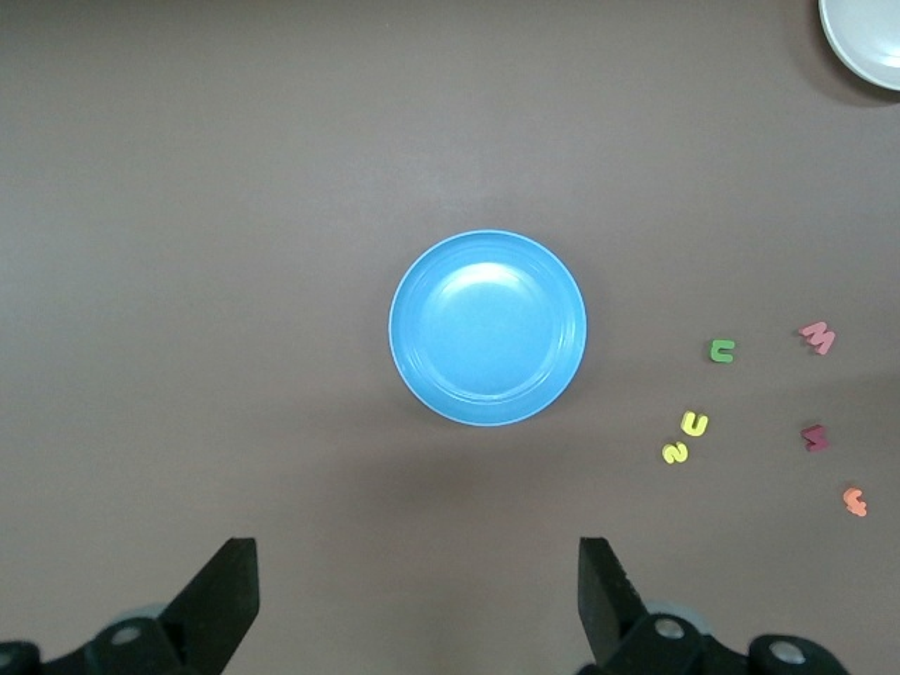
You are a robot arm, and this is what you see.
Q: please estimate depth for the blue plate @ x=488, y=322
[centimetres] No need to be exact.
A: 56 cm
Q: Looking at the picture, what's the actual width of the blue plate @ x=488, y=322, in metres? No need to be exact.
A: 0.20 m
